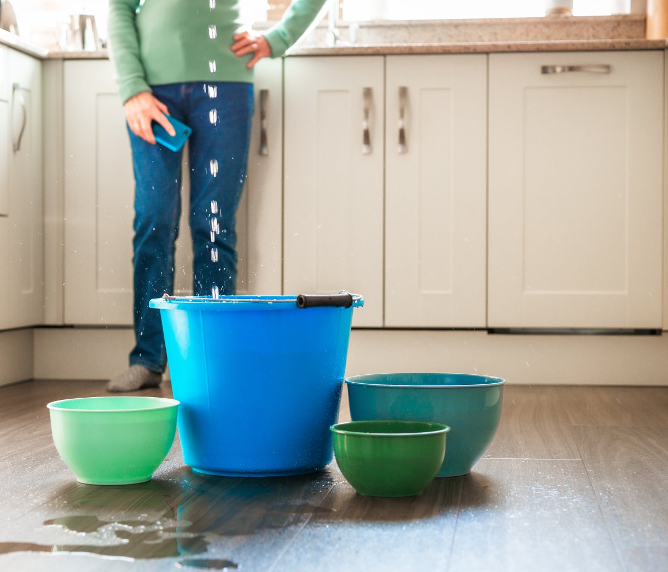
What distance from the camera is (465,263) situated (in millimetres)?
2312

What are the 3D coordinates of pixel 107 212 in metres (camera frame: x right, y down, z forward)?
(-0.62, -0.20, 2.41)

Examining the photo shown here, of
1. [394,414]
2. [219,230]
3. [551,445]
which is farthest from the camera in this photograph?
[219,230]

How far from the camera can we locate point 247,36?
2213 millimetres

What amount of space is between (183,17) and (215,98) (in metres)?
0.21

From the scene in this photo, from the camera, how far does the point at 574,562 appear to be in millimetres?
874

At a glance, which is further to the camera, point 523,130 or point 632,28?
point 632,28

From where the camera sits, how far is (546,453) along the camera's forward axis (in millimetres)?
1437

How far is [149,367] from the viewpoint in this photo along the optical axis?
87.3 inches

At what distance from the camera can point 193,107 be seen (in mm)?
2195

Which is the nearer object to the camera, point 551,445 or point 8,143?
point 551,445

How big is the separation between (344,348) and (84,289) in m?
1.30

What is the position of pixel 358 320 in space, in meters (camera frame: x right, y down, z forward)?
(0.07, 0.09, 2.33)

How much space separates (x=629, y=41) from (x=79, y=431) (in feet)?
5.73

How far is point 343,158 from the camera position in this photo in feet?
7.70

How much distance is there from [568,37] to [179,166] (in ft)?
4.35

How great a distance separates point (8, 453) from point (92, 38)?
5.34 ft

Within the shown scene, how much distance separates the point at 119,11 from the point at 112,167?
427 mm

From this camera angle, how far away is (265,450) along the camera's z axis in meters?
1.24

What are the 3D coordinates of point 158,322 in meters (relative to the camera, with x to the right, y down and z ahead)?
(-0.45, 0.09, 2.23)

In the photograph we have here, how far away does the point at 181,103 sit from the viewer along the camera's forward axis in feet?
7.23

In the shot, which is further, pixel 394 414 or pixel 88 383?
pixel 88 383

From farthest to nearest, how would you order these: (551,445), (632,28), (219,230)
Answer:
(632,28) > (219,230) > (551,445)
